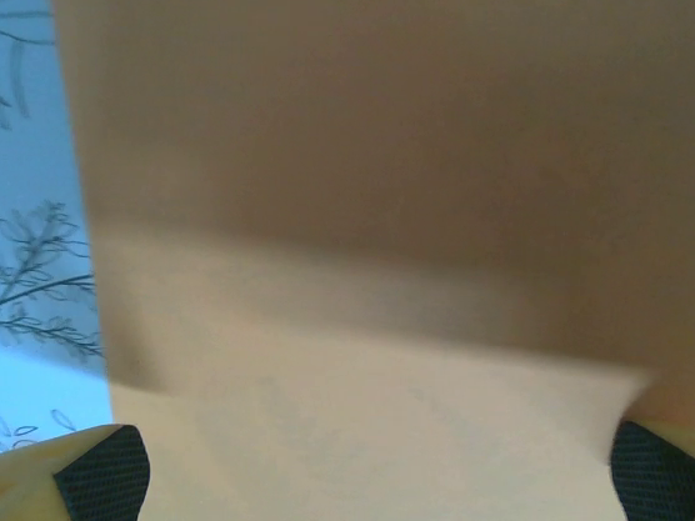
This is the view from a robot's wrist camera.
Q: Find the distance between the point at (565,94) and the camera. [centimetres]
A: around 6.6 centimetres
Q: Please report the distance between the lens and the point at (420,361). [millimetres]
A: around 90 millimetres
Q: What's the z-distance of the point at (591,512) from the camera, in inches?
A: around 3.9 inches
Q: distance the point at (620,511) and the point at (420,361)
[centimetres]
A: around 5.5 centimetres
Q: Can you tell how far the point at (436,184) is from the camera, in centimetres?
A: around 7.5 centimetres
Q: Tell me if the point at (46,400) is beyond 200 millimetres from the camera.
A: no
